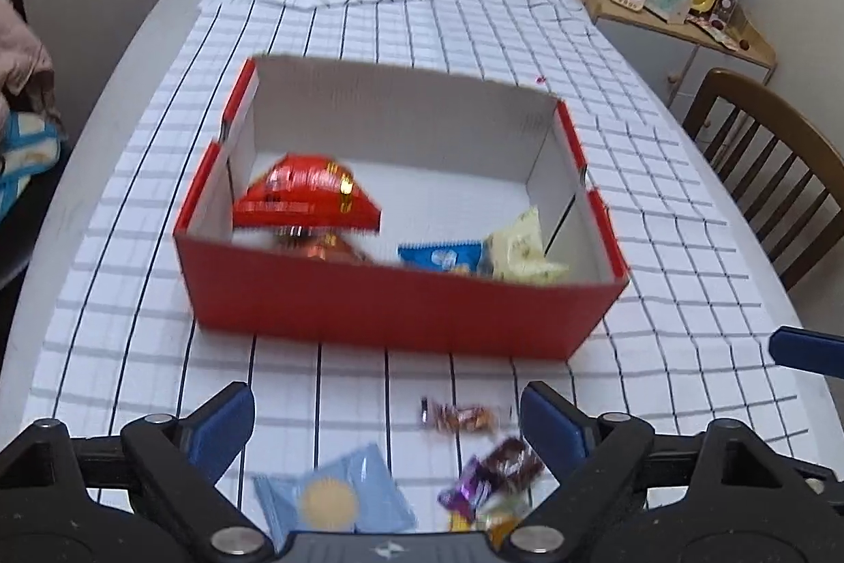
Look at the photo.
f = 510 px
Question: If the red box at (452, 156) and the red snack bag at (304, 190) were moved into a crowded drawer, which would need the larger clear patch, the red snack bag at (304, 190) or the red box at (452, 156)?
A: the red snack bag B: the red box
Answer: B: the red box

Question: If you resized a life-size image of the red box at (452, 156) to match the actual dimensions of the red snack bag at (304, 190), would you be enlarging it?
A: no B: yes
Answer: A: no

